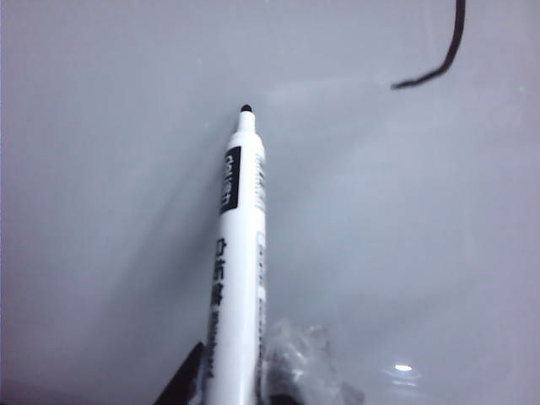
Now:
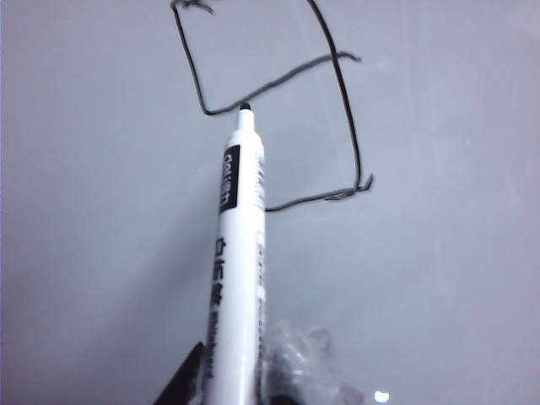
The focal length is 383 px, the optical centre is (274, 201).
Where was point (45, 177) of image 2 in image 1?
out of view
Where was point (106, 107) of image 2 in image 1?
out of view
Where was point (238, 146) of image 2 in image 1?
moved
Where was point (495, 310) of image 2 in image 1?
out of view
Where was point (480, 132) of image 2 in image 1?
out of view
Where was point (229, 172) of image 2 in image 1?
moved
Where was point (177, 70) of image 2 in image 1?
out of view
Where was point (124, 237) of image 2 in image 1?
[80, 172]
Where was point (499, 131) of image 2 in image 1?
out of view
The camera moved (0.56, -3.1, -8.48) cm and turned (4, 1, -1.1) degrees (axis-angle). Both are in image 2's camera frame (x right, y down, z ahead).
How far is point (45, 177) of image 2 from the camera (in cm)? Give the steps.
Same point in image 1: out of view, so can't triangulate
Depth ~ 28.1 cm
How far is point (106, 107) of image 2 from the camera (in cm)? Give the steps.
Same point in image 1: out of view, so can't triangulate
Depth ~ 23.5 cm
